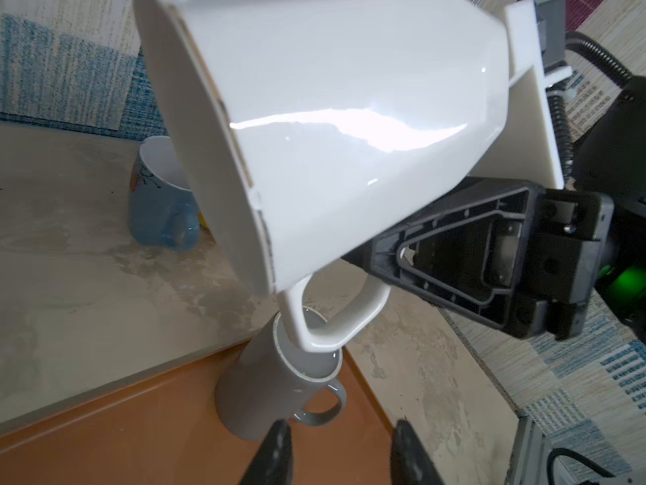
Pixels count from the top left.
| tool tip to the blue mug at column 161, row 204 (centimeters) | 33.5 |
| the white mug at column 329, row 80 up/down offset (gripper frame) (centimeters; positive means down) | -8.6 |
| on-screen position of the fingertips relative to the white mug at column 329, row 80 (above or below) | below |
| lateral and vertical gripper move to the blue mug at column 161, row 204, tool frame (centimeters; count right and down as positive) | -18.9, 3.0 |
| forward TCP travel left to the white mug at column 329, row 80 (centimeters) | 2.0 |
